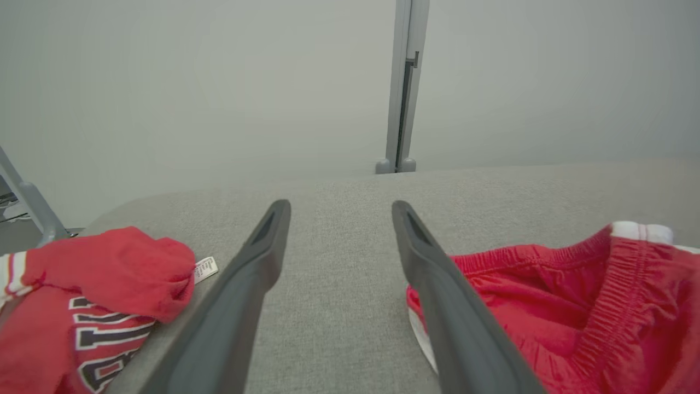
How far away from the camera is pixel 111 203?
71.5cm

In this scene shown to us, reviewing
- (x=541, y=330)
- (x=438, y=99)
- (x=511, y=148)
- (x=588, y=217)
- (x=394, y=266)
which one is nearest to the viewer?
(x=541, y=330)

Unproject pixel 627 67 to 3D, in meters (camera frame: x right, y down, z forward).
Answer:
(0.694, -0.305, 0.620)

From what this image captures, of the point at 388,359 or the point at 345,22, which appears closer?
the point at 388,359

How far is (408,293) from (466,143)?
1.972 ft

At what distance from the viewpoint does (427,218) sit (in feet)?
1.00

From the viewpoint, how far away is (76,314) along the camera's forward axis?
161mm

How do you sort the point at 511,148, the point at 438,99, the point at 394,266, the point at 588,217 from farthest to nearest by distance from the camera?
the point at 511,148, the point at 438,99, the point at 588,217, the point at 394,266

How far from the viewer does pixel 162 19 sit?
502 mm

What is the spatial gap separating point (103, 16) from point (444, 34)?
2.248ft

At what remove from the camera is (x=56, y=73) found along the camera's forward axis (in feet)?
1.74

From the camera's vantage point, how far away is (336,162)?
708mm

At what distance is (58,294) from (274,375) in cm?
16.2

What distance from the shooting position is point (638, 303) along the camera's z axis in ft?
0.44

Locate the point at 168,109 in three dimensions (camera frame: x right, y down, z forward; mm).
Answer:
(-408, -182, 596)

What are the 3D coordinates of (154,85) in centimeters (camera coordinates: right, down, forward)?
(-42.0, -22.6, 56.5)

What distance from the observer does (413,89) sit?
24.51 inches

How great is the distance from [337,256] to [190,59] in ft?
1.79

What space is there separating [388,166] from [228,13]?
493 millimetres

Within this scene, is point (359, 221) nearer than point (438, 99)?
Yes

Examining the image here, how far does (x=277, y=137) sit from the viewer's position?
656mm

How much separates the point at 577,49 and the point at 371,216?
0.68 metres

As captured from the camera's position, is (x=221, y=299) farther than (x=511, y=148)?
No
